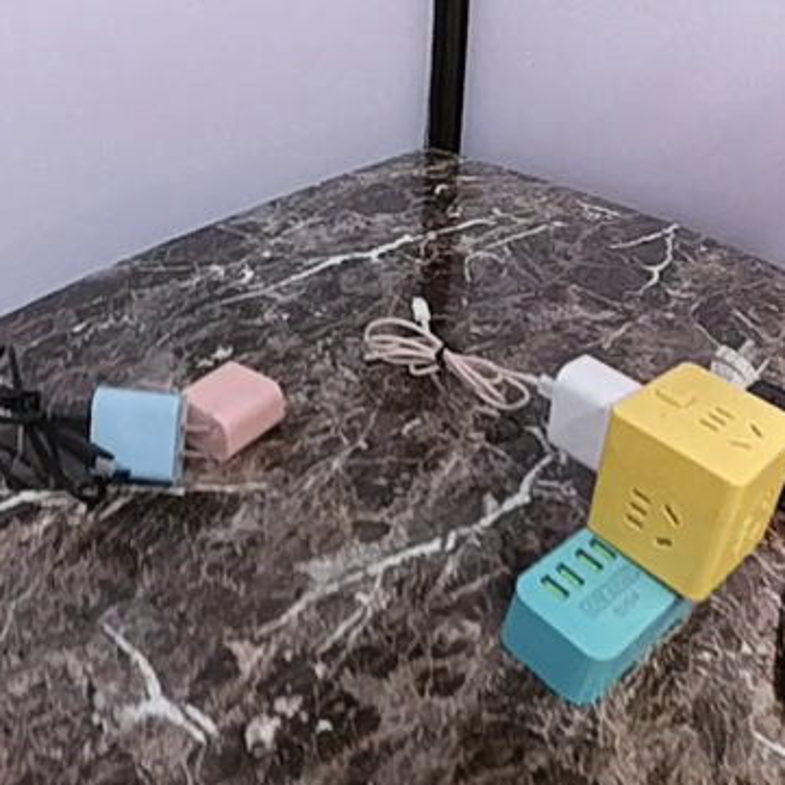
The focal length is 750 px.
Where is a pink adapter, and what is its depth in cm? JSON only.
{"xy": [235, 401], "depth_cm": 36.8}
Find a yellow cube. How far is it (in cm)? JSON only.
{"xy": [699, 453], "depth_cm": 23.5}
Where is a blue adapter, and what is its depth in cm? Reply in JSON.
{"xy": [588, 612], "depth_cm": 26.2}
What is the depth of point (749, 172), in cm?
61.1
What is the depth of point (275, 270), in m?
0.54
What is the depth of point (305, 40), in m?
0.62
